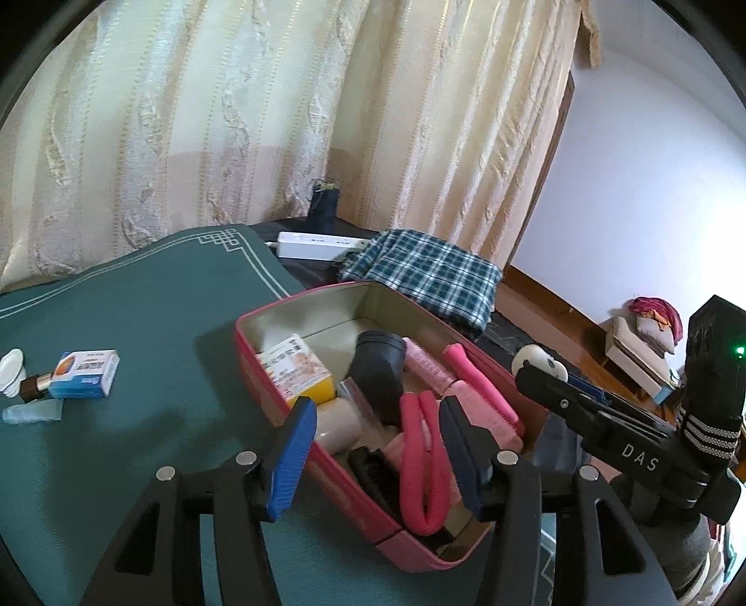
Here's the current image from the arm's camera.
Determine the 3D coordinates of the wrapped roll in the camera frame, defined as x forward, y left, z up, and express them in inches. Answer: (7.4, 1.1, -2.6)
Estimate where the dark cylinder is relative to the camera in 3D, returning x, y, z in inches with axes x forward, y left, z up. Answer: (9.6, 0.0, -1.4)
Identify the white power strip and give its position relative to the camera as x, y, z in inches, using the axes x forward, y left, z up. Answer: (17.6, 3.8, 5.3)
